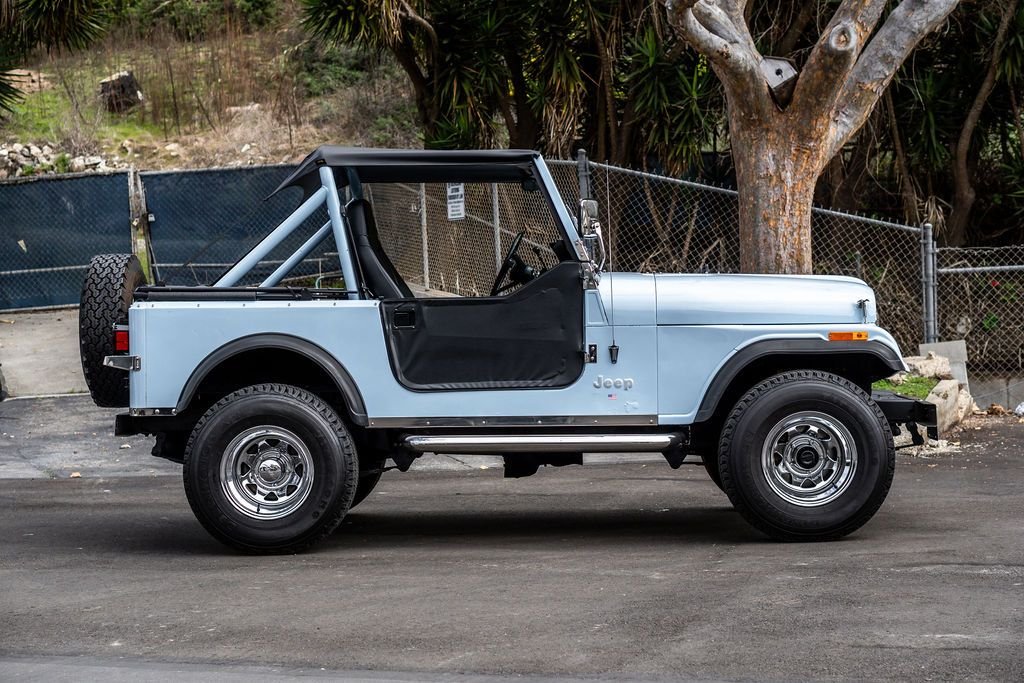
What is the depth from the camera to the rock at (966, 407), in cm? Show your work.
Edge pixels: (962, 387), (962, 423)
Physical size parallel to the image plane ≈ 32.0 cm
Size in the image = 423 - 387 = 36 px
Focal length ≈ 1340 px
Distance from the camera = focal length × physical size / size in the image = 1340 × 32.0 / 36 = 1191.1 cm
